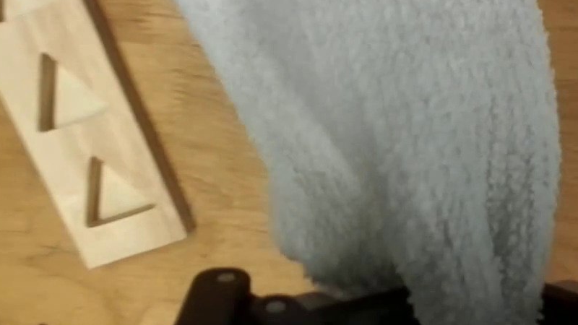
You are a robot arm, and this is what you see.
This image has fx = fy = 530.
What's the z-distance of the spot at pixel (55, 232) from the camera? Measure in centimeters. 28.1 cm
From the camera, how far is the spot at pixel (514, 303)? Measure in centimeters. 11.5 cm
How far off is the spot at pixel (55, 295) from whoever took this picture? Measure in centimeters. 28.9 cm
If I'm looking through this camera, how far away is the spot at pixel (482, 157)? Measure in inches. 4.3 in
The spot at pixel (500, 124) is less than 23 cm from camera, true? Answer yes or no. Yes
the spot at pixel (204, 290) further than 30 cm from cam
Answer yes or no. No
